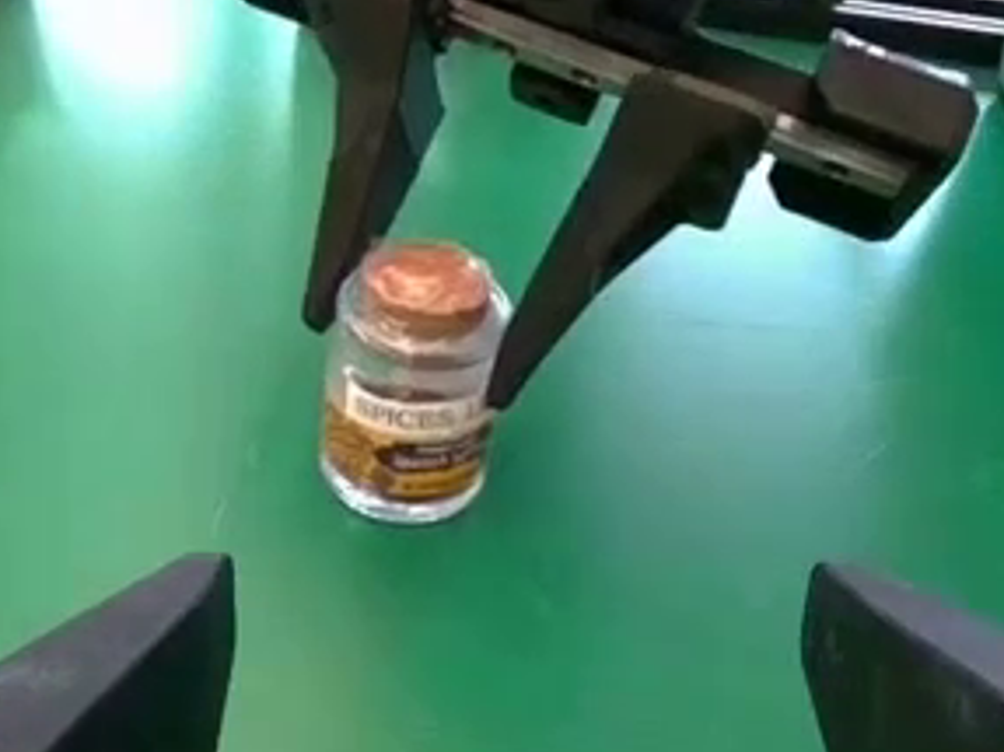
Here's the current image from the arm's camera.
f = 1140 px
What length does the small jar at (421,295) have?

2.5 inches

